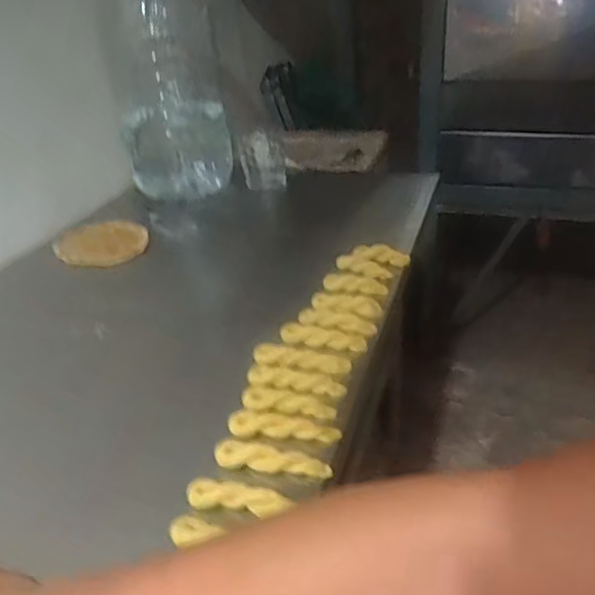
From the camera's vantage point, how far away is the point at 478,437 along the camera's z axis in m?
1.631

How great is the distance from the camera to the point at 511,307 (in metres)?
1.932

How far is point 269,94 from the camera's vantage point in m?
1.691

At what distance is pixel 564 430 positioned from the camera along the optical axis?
162.9 cm

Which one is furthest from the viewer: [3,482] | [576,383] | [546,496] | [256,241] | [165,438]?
[576,383]

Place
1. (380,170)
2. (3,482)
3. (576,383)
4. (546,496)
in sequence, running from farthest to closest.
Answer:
(576,383) → (380,170) → (3,482) → (546,496)

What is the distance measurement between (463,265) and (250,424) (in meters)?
1.507

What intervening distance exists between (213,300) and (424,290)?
1.212 m

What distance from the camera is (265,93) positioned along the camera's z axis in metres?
1.701

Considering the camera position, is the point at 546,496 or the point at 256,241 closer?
the point at 546,496

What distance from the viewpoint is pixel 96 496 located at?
848 mm

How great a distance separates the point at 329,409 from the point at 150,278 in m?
0.530

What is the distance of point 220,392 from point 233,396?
0.076 ft

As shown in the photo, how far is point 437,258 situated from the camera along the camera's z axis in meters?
1.883

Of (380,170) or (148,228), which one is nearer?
(148,228)

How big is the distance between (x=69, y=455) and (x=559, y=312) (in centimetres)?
163.8

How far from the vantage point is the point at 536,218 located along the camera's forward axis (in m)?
1.570

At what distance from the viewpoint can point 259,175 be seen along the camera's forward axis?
43.51 inches

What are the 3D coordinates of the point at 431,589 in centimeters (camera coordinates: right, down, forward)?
(6.9, 15.1, 28.8)

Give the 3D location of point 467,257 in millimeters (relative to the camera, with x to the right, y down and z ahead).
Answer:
(549, -129, 1857)

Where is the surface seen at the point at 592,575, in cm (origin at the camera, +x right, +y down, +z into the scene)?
(13.4, 12.6, 24.8)

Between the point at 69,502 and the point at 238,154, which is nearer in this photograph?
the point at 69,502

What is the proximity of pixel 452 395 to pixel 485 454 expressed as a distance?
0.823ft
